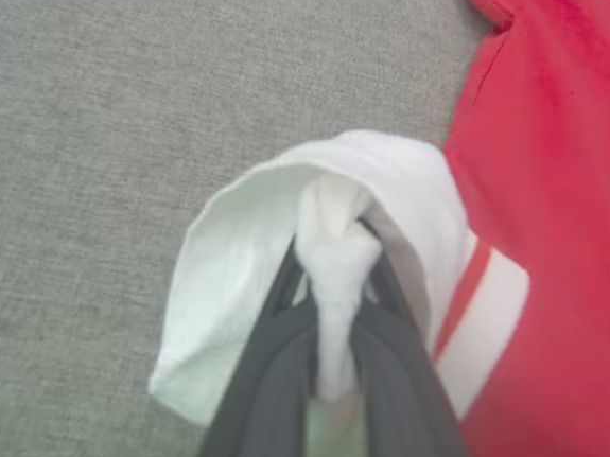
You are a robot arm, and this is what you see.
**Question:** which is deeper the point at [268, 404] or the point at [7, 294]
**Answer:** The point at [7, 294]

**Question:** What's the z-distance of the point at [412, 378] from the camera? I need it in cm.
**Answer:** About 7 centimeters

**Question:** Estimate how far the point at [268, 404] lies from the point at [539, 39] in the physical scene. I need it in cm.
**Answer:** About 22 centimeters

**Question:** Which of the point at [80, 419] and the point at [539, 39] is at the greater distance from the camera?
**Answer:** The point at [539, 39]

